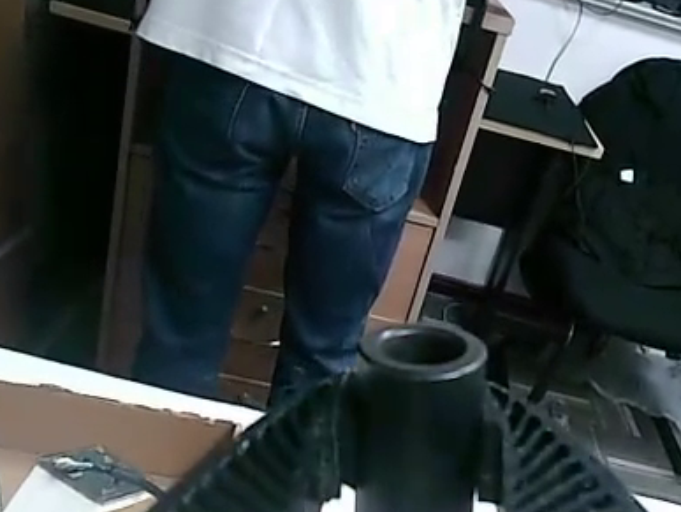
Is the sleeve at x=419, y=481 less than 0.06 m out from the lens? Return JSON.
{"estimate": false}
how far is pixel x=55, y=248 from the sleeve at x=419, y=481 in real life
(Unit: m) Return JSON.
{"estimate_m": 1.87}
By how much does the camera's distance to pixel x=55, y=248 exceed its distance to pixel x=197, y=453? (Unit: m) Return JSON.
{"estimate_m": 1.37}
